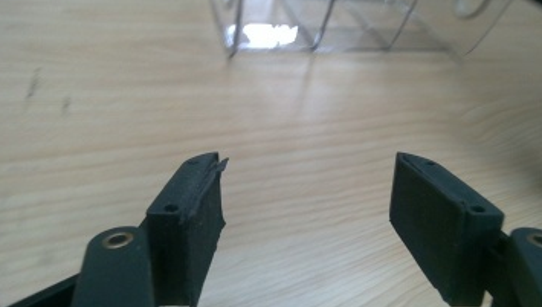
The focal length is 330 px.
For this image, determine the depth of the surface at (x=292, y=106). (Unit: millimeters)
About 241 millimeters.
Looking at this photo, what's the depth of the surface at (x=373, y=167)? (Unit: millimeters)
About 215 millimeters.
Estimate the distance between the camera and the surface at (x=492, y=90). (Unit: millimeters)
About 310 millimeters.
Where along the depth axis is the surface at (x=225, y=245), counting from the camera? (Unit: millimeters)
About 164 millimeters.
